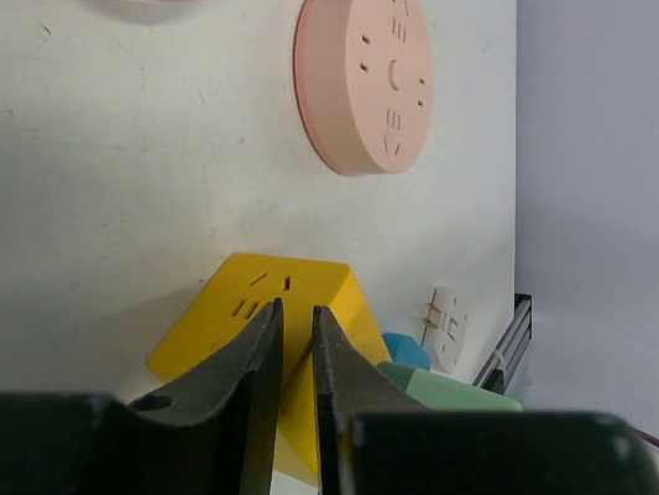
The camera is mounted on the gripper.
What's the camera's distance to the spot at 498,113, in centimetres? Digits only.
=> 52.5
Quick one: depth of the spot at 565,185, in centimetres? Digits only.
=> 65.5
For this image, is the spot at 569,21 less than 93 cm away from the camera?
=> Yes.
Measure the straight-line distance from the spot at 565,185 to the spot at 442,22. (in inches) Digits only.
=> 14.7
